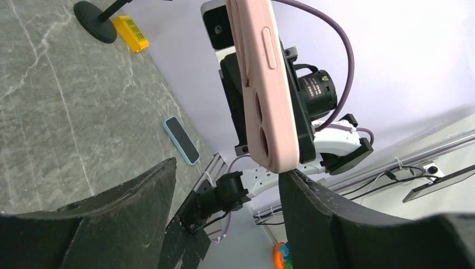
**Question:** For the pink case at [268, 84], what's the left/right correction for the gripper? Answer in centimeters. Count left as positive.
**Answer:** -1.9

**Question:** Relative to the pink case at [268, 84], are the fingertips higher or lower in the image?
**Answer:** lower

